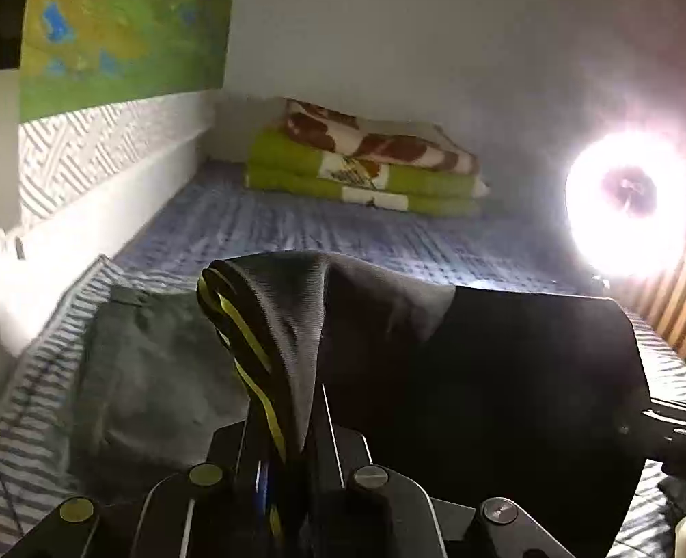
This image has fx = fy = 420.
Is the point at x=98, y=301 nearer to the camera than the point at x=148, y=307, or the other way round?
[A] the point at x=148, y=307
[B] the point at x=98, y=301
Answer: [A]
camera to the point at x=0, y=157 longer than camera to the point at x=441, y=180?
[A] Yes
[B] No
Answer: [B]
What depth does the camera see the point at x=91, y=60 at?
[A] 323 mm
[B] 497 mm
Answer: [B]
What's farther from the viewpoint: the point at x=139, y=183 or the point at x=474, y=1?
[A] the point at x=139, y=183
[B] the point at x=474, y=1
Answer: [B]
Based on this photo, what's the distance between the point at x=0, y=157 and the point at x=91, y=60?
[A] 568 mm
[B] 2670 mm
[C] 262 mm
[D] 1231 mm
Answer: [C]
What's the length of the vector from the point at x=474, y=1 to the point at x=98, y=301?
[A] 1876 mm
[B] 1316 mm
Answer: [A]
